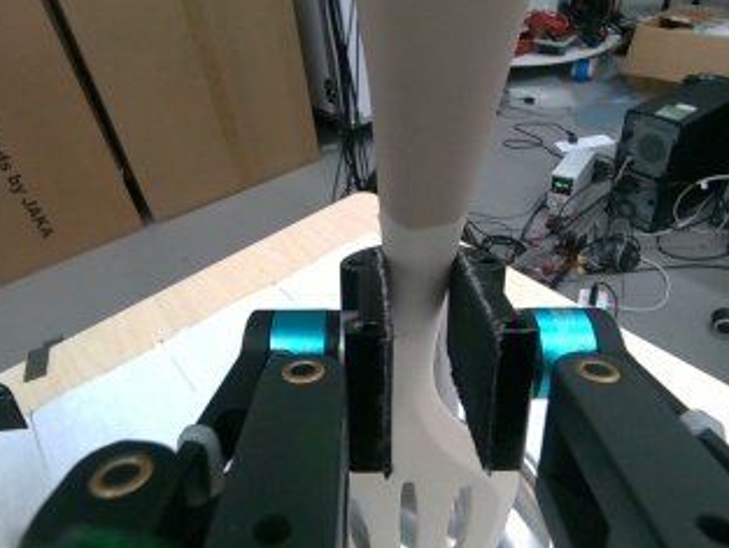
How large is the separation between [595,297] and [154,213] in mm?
1585

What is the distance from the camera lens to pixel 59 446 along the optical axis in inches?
16.46

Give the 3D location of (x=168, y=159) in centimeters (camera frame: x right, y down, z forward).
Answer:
(-73.1, -42.7, 188.8)

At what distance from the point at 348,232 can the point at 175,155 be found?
1.49 metres

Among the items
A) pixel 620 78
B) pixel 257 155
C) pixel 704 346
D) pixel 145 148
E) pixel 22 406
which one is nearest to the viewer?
pixel 22 406

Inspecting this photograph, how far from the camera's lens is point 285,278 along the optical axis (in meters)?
0.58

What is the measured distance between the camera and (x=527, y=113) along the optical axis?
2408mm

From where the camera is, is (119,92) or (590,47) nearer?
(119,92)

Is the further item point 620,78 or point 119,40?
point 620,78

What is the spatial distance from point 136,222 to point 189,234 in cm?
22.3

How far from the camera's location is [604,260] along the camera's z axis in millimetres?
1484

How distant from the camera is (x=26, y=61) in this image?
150.6 cm

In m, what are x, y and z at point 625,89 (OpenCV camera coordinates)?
(1.299, -0.916, 2.494)

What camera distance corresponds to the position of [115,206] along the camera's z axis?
1866 mm

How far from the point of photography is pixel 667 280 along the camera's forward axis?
142.0cm

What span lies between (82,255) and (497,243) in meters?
1.50

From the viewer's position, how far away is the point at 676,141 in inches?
54.20
